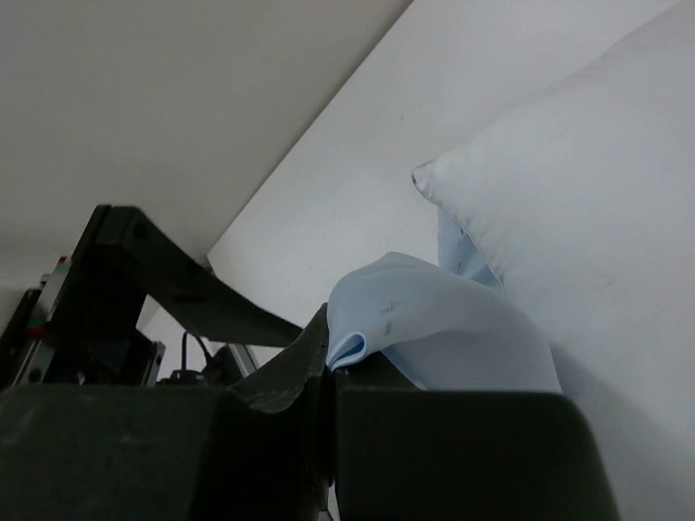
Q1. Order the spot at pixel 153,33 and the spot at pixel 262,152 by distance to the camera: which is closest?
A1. Going with the spot at pixel 153,33.

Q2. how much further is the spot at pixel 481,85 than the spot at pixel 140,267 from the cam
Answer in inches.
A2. by 14.7 in

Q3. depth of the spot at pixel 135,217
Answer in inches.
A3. That's 7.4 in.

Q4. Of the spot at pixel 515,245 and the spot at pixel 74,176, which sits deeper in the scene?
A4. The more distant is the spot at pixel 74,176.

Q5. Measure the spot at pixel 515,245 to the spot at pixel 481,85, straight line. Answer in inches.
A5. Approximately 12.8 in.

